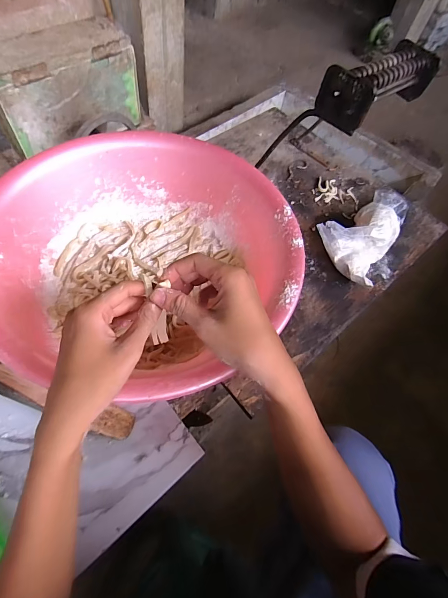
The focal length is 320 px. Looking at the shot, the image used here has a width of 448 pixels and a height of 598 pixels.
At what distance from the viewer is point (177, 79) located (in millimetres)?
1629

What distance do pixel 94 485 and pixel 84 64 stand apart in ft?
2.780

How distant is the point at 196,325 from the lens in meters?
0.284

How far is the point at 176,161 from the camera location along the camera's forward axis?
519mm

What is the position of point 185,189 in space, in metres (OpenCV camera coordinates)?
(-0.067, -0.192, 0.545)

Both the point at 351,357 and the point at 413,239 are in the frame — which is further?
the point at 351,357

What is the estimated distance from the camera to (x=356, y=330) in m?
1.391

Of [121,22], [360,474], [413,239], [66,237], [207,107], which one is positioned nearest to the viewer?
[360,474]

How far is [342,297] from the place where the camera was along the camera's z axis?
530 millimetres

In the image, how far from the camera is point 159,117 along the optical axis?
1717 mm

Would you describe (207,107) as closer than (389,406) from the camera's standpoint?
No

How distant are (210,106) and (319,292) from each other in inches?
81.34

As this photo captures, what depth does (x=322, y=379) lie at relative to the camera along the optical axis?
1447 mm

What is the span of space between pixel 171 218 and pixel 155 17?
137.6 cm

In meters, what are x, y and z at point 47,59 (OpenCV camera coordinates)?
(-0.386, -0.526, 0.657)

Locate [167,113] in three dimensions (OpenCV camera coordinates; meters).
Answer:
(-0.319, -1.052, 1.739)

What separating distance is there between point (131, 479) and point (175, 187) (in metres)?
0.434

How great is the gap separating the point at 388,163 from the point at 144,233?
177.4 centimetres

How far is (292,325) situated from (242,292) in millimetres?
240

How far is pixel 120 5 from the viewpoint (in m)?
1.346

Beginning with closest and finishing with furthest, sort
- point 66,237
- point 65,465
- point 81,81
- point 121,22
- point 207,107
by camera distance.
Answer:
point 65,465 → point 66,237 → point 81,81 → point 121,22 → point 207,107

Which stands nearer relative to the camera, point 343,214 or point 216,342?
point 216,342

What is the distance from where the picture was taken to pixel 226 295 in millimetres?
278
